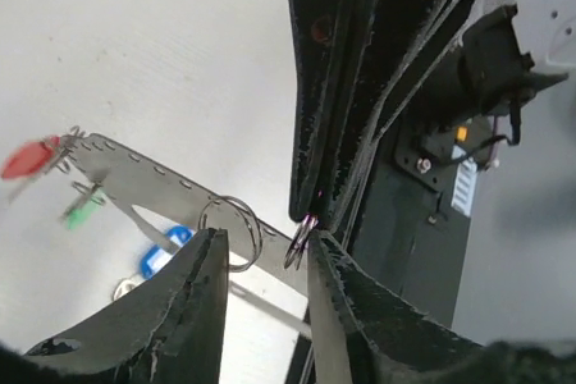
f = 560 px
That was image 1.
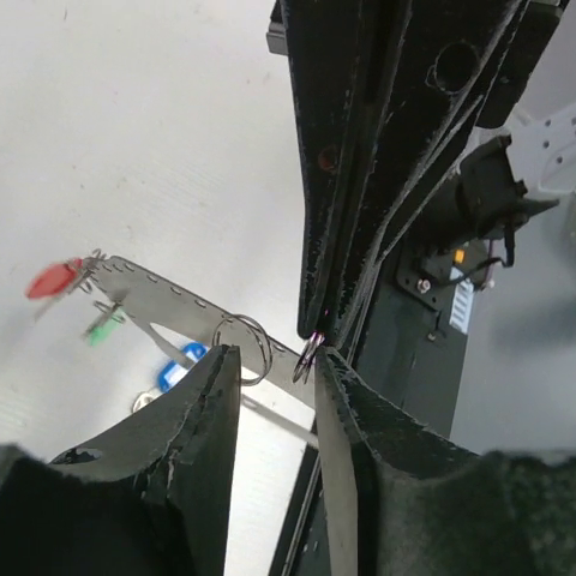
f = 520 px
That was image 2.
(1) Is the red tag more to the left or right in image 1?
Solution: Left
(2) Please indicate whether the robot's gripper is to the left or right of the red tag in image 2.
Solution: Right
